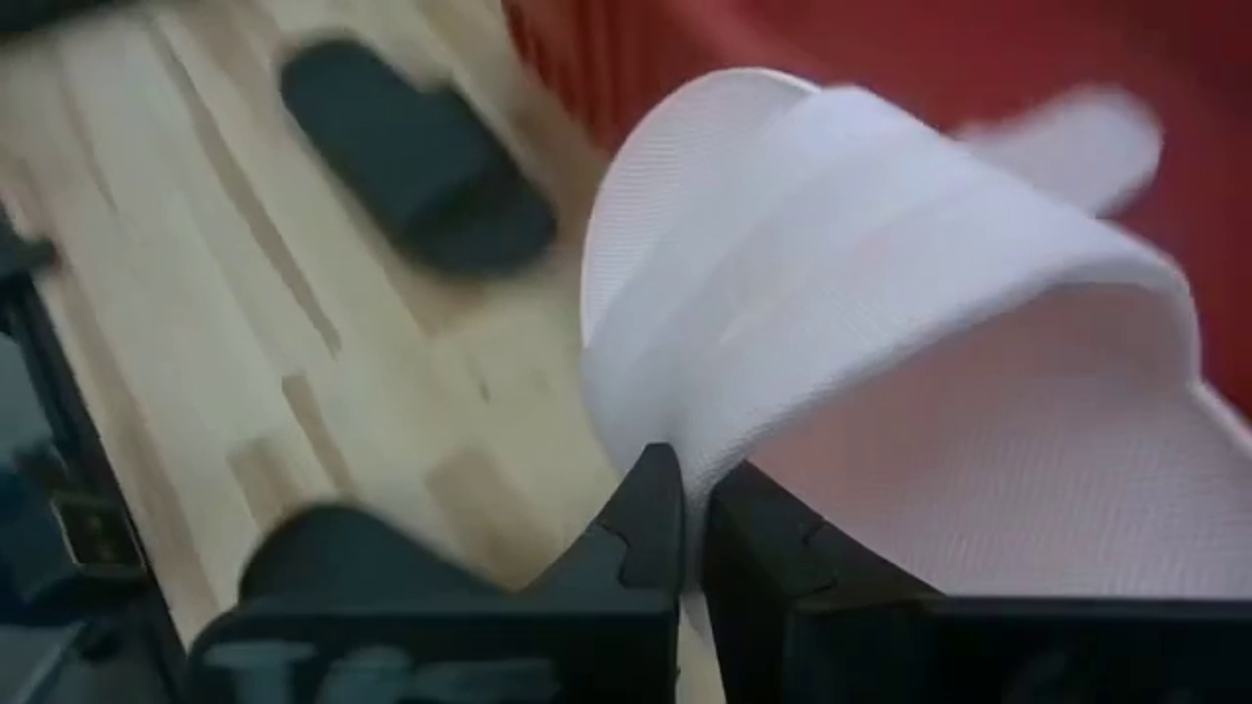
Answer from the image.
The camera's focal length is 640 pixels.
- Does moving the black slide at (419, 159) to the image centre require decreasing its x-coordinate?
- No.
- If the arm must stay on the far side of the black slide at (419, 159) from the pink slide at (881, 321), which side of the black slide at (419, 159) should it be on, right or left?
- Left.
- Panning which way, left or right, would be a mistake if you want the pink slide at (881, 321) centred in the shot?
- Left.
